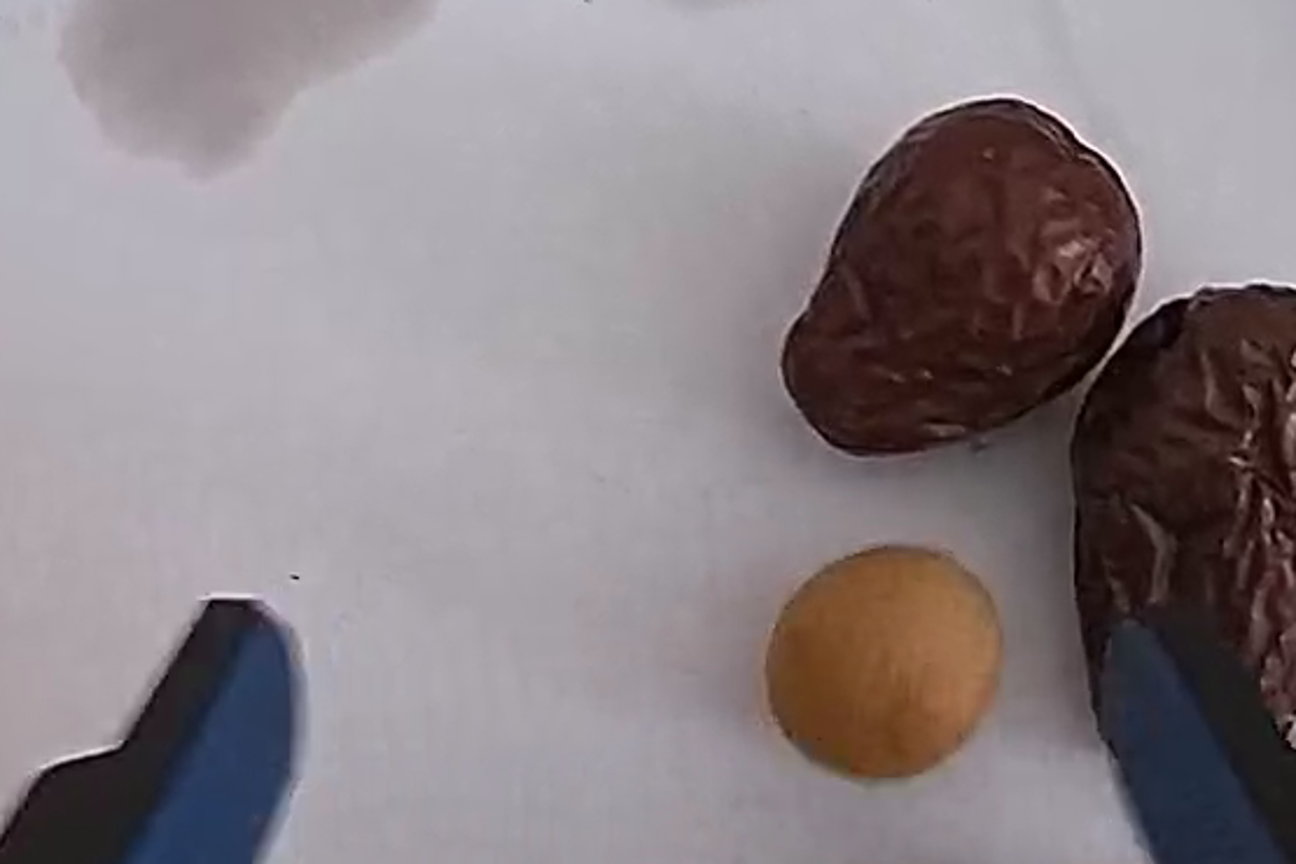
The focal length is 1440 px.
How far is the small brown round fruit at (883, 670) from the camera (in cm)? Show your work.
Real span ≈ 2.6 cm
Edges: (883, 545), (883, 778)
Span in pixels = 778 - 545 = 233 px
Depth = focal length × real span / span in pixels = 1440 × 2.6 / 233 = 16.1 cm
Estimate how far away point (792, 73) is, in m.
0.193
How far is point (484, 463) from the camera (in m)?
0.179
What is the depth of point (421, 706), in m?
0.169
